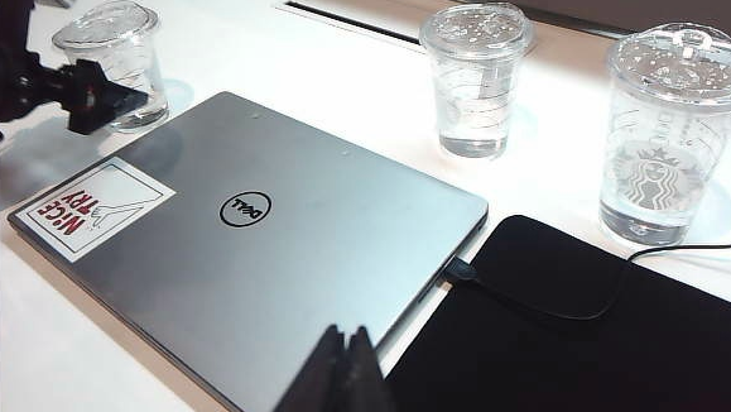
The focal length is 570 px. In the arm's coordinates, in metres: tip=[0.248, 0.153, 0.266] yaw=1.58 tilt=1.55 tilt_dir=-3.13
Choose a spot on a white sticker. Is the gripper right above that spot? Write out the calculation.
White sticker: pixel (89, 210)
Spot straight below the gripper: below the image
Offset right in the image ≈ -0.256 m
Offset up in the image ≈ 0.294 m
Image right, in the arm's axes = (cos(yaw), sin(yaw)) = (cos(1.58), sin(1.58)) = (-0.009, 1.000)
Image up, in the arm's axes = (-sin(yaw), cos(yaw)) = (-1.000, -0.009)
Move = offset right × image right + offset up × image up = -0.256 × (-0.009, 1.000) + 0.294 × (-1.000, -0.009) = (-0.292, -0.259) m
Target = tip + move = (0.248, 0.153) + (-0.292, -0.259) = (-0.044, -0.106) m
Distance to move = √((-0.292)² + (-0.259)²) = 0.390 m
Lined up (within 0.02 m)? 0.390 ≥ 0.02, so no
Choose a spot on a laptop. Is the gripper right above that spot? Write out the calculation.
Laptop: pixel (240, 230)
Spot straight below the gripper: below the image
Offset right in the image ≈ -0.126 m
Offset up in the image ≈ 0.268 m
Image right, in the arm's axes = (cos(yaw), sin(yaw)) = (cos(1.58), sin(1.58)) = (-0.009, 1.000)
Image up, in the arm's axes = (-sin(yaw), cos(yaw)) = (-1.000, -0.009)
Move = offset right × image right + offset up × image up = -0.126 × (-0.009, 1.000) + 0.268 × (-1.000, -0.009) = (-0.267, -0.128) m
Target = tip + move = (0.248, 0.153) + (-0.267, -0.128) = (-0.019, 0.025) m
Distance to move = √((-0.267)² + (-0.128)²) = 0.296 m
Lined up (within 0.02 m)? 0.296 ≥ 0.02, so no
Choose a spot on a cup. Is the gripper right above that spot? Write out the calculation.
Cup: pixel (683, 78)
Spot straight below the gripper: below the image
Offset right in the image ≈ 0.180 m
Offset up in the image ≈ 0.267 m
Image right, in the arm's axes = (cos(yaw), sin(yaw)) = (cos(1.58), sin(1.58)) = (-0.009, 1.000)
Image up, in the arm's axes = (-sin(yaw), cos(yaw)) = (-1.000, -0.009)
Move = offset right × image right + offset up × image up = 0.180 × (-0.009, 1.000) + 0.267 × (-1.000, -0.009) = (-0.269, 0.178) m
Target = tip + move = (0.248, 0.153) + (-0.269, 0.178) = (-0.021, 0.331) m
Distance to move = √((-0.269)² + 0.178²) = 0.323 m
Lined up (within 0.02 m)? 0.323 ≥ 0.02, so no
